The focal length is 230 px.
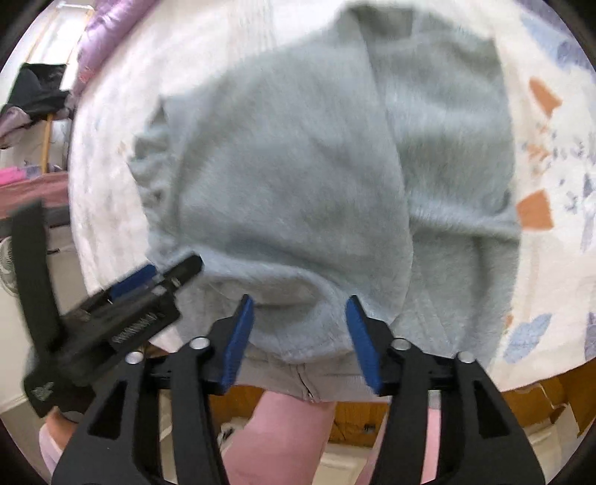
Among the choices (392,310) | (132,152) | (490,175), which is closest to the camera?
(490,175)

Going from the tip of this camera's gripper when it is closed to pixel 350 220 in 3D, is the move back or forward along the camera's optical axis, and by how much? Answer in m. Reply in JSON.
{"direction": "forward", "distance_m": 0.050}

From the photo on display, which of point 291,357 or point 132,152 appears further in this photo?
point 132,152

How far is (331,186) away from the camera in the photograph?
176 mm

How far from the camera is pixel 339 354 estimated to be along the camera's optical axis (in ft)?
0.681

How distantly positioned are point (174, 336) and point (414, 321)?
1.276 ft

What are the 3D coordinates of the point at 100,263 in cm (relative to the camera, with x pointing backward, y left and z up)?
(-48.6, 57.3, -5.8)

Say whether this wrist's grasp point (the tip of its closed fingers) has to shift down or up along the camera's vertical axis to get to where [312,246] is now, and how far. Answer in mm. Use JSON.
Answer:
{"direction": "up", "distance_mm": 35}

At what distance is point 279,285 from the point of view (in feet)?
0.702

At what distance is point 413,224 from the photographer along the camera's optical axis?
16.6cm

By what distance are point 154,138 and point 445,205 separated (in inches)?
13.99

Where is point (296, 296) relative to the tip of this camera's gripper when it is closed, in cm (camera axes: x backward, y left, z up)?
(-8.5, 0.2, -1.2)

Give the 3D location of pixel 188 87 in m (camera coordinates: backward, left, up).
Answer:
(-0.238, 0.150, 0.217)

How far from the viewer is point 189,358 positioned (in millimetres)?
68

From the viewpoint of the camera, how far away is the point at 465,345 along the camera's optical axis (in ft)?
0.518

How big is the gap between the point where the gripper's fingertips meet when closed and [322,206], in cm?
8.8

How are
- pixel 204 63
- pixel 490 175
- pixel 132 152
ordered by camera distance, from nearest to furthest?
1. pixel 490 175
2. pixel 204 63
3. pixel 132 152

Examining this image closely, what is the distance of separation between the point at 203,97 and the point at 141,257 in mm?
293

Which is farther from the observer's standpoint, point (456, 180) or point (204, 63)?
point (204, 63)

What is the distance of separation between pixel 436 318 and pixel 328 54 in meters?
0.252

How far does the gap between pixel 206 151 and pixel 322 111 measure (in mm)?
113

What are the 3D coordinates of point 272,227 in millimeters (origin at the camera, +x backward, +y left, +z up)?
(-200, 21, 15)

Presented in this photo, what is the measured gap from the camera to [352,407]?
89.6cm

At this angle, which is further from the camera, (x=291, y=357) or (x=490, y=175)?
(x=291, y=357)

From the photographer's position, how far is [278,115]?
6.89 inches

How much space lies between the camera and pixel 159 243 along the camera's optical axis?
0.948 ft

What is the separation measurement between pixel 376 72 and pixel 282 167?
11.8 centimetres
